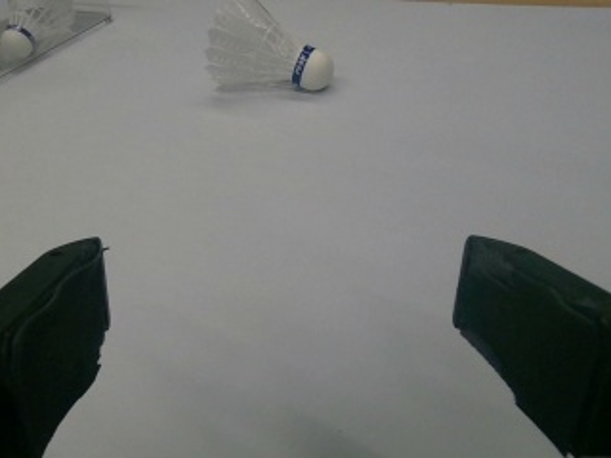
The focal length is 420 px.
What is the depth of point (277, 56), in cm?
27.0
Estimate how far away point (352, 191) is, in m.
0.209
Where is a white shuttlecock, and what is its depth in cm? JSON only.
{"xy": [256, 54], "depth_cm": 27.2}
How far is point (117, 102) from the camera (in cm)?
31.2
